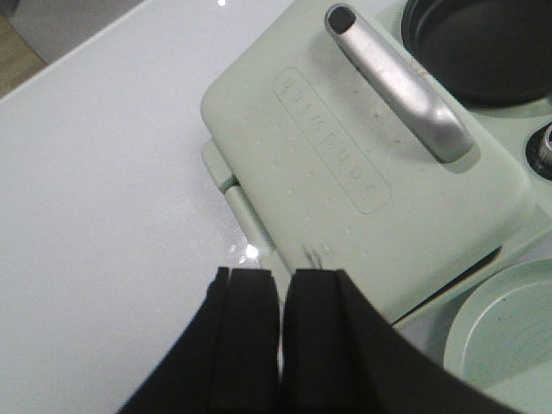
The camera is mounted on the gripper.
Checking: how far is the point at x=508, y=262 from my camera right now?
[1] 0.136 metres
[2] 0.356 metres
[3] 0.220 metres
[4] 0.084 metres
2
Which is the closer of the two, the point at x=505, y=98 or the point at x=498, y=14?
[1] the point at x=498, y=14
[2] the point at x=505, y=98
2
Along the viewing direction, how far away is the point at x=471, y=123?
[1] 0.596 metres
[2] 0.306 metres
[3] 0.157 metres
2
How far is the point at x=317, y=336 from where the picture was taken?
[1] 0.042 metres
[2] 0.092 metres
2
